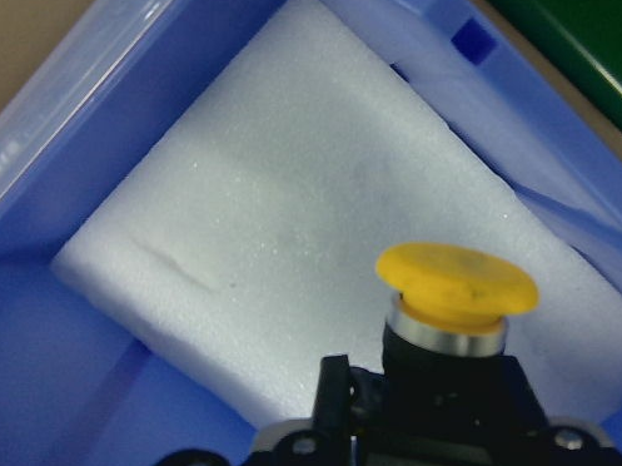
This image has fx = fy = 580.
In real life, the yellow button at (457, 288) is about 4.0 cm long.
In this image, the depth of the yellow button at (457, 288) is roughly 13.9 cm.
